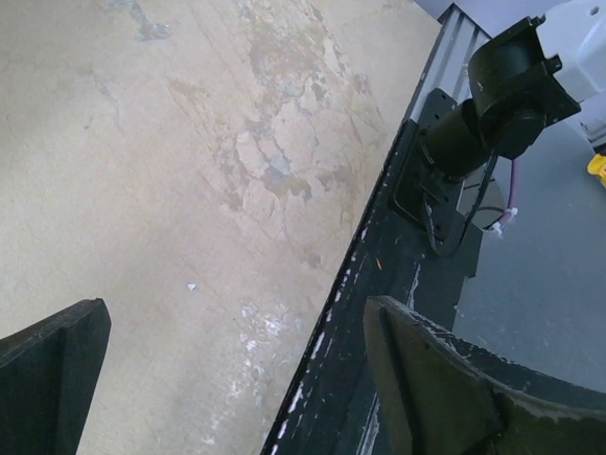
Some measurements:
Measured from the camera, the surface at column 209, row 347 is 0.30 m away.
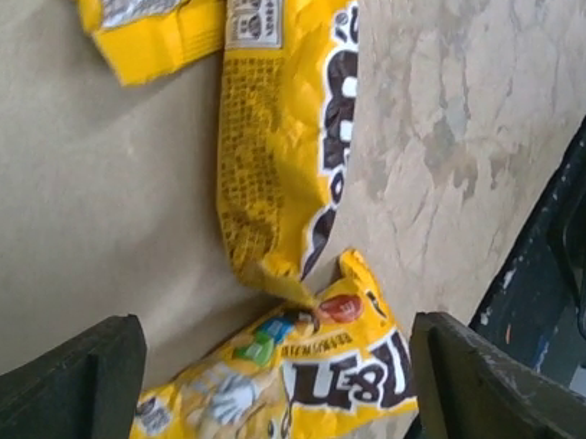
Measured from the camera, the surface at column 393, row 16 is 0.24 m away.
